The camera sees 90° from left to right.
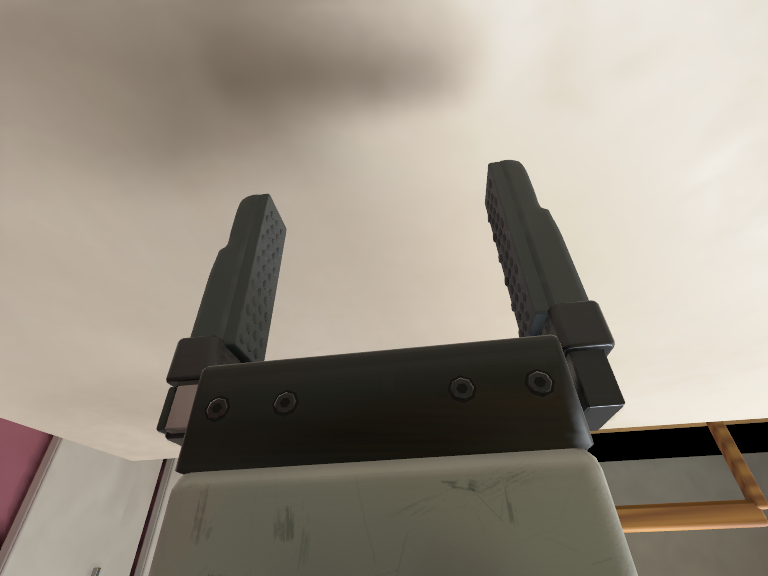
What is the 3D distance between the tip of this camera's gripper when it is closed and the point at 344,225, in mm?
79

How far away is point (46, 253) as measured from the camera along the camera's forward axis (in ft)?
0.70

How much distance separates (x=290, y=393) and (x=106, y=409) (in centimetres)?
46.0

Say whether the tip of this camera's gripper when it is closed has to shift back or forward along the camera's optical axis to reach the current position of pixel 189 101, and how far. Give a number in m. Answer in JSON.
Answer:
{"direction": "forward", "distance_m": 0.021}

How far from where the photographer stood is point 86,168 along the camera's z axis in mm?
171

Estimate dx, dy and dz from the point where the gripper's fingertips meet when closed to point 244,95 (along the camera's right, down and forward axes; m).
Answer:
(-0.052, -0.044, 0.020)

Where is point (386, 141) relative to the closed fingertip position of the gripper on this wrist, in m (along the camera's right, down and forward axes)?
(0.003, -0.033, 0.037)

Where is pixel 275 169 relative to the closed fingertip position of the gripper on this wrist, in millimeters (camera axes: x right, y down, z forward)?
(-48, -24, 47)

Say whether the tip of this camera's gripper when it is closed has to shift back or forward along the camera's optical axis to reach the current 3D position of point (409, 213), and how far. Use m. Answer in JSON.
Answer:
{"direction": "forward", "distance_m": 0.071}

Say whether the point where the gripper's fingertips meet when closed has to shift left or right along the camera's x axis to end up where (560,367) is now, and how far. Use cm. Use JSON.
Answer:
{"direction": "right", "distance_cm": 3.2}

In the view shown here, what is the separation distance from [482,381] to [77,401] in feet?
1.56

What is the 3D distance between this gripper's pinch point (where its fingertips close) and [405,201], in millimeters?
67

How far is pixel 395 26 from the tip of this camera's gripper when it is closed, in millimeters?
59

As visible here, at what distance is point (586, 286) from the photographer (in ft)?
0.83

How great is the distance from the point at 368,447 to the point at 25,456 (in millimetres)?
2550

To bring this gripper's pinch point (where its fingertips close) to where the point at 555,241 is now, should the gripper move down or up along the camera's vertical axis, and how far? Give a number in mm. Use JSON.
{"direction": "down", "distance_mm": 18}

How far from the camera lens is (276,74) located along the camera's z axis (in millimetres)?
141

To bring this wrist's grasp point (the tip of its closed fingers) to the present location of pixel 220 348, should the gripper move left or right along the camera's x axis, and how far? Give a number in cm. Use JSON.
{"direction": "left", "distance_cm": 3.7}

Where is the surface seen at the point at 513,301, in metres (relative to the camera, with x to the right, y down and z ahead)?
(0.034, 0.004, 0.102)

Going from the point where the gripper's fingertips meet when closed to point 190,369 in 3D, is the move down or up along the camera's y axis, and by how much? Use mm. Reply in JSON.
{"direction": "down", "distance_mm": 48}
